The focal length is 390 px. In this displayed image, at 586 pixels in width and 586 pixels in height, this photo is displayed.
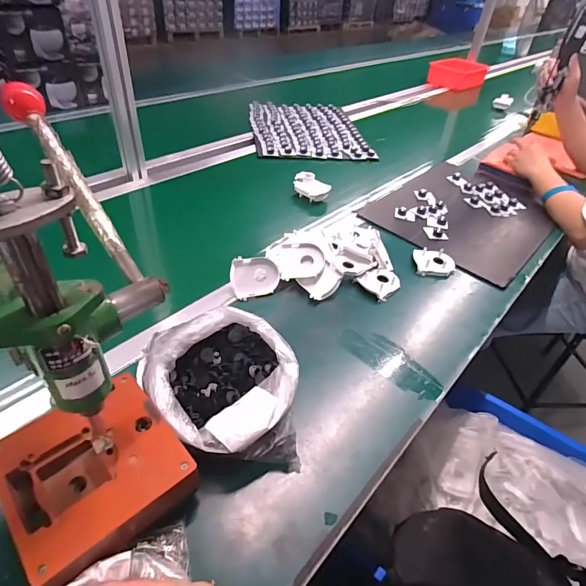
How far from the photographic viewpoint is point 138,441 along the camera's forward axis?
0.402 meters

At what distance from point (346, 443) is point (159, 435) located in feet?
0.744

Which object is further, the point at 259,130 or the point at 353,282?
the point at 259,130

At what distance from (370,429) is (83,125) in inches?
49.10

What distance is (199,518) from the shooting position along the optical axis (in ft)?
1.391

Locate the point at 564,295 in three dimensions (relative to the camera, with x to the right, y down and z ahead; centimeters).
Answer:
(73.3, 0.5, 105.7)

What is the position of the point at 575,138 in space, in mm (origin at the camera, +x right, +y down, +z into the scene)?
(821, -448, 1143)

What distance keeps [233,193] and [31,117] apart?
28.75 inches

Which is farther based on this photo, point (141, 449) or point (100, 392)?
point (141, 449)

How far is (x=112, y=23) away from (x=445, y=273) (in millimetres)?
781

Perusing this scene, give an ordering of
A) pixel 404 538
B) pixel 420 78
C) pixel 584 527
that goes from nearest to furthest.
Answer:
1. pixel 404 538
2. pixel 584 527
3. pixel 420 78

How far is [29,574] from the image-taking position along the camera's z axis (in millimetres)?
311

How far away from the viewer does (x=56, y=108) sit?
3.756ft

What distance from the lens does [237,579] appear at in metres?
0.381

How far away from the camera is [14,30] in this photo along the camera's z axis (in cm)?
101.0

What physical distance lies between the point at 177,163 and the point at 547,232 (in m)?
0.923

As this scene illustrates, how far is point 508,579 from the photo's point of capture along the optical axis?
57.1 centimetres

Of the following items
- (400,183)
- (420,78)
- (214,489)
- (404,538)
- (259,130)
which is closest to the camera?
(214,489)

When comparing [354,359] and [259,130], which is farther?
[259,130]

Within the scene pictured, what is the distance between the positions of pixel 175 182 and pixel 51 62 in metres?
0.540

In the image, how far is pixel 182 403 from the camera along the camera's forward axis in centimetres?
44.6

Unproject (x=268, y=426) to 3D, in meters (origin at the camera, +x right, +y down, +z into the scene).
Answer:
(-0.027, 0.147, 0.431)

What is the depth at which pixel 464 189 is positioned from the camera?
103.0cm
